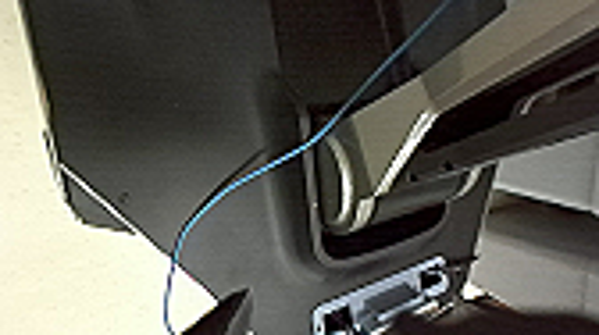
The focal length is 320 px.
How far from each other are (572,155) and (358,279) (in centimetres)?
61.6

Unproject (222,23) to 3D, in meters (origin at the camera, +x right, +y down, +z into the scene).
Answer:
(-0.078, -0.149, 0.333)

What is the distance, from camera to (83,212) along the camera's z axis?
35.2 centimetres

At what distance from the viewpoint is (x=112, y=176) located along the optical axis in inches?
11.63

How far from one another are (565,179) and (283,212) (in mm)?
702

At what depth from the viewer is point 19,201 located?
19.92 inches

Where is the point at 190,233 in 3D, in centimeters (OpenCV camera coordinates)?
(-10.7, 6.5, 32.0)

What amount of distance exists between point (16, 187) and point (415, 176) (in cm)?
58.3

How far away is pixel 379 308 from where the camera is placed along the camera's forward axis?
40.7cm

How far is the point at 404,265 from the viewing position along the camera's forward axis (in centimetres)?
43.9

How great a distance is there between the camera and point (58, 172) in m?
0.284

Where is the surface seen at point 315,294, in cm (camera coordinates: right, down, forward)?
(1.9, 14.6, 37.4)

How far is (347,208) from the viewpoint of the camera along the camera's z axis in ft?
1.012

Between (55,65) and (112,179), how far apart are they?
0.109 m

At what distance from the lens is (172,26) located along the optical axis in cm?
31.8

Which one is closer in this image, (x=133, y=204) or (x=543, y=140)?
(x=543, y=140)

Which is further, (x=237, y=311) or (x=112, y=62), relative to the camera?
(x=112, y=62)

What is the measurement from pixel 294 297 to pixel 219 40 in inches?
11.32

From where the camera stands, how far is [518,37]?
0.180 meters

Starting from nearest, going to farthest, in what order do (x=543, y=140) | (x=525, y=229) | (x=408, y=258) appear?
(x=543, y=140) < (x=408, y=258) < (x=525, y=229)

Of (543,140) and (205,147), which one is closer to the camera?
(543,140)

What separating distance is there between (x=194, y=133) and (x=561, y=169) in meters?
0.789

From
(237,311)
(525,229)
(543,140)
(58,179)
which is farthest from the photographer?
(525,229)
